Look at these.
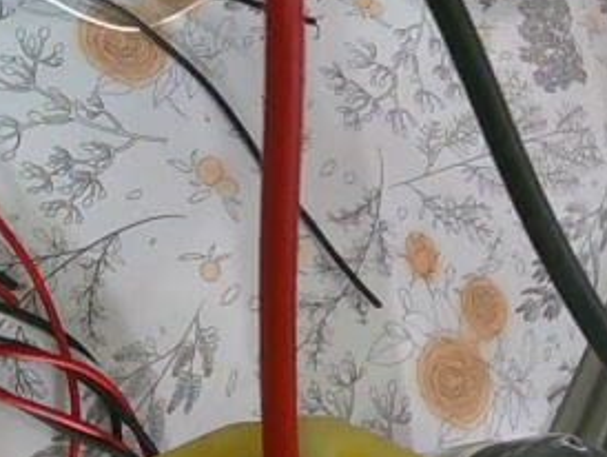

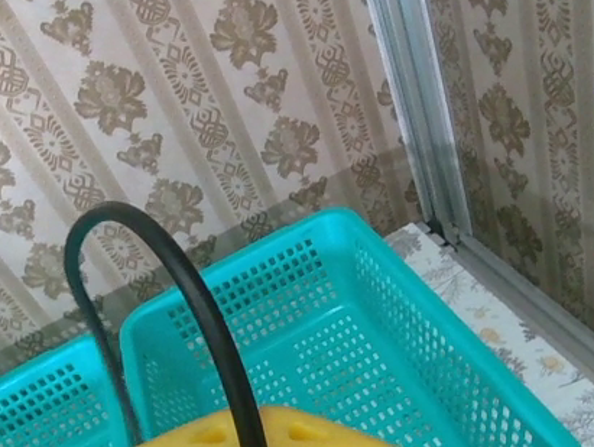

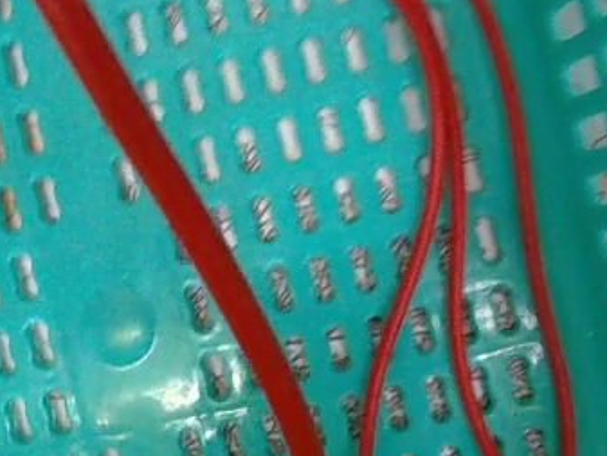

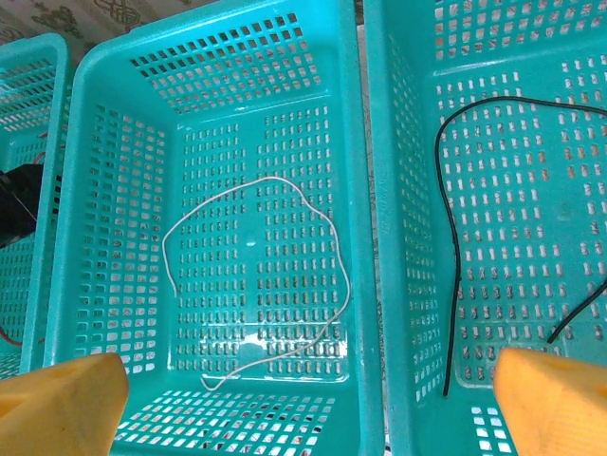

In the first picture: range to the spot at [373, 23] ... 43.2 cm
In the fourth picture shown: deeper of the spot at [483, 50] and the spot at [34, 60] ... the spot at [34, 60]
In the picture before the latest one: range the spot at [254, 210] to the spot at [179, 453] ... 5.6 cm
